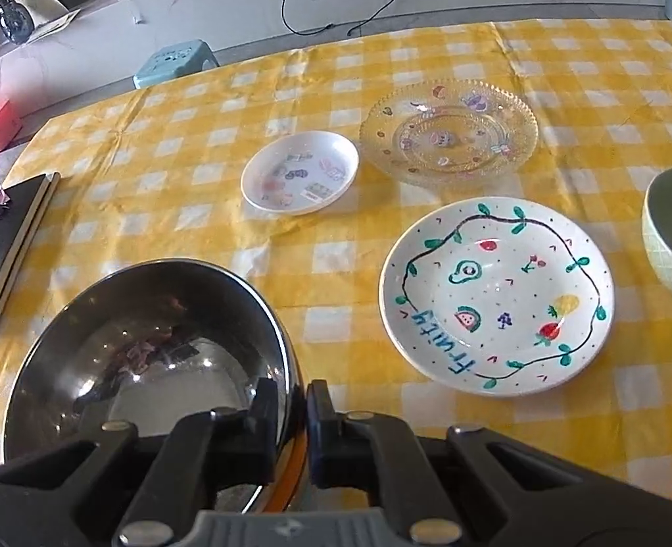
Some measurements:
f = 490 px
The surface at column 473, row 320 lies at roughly 283 mm from the camera.
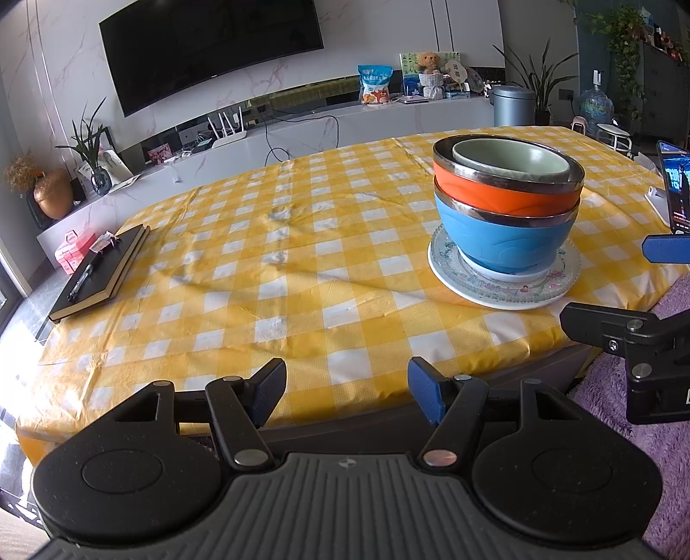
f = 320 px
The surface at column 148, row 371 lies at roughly 256 mm from the camera.
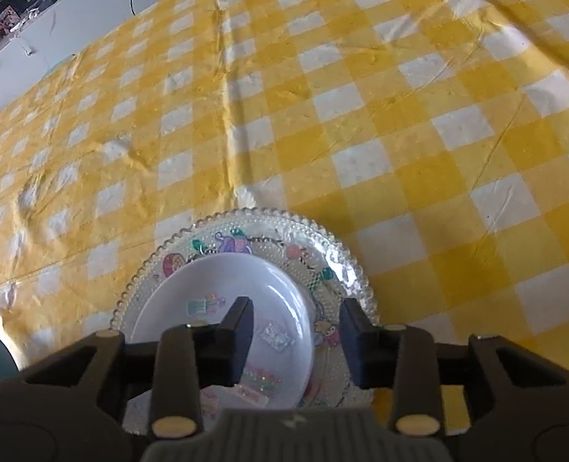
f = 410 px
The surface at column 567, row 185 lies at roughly 177 mm from the camera.
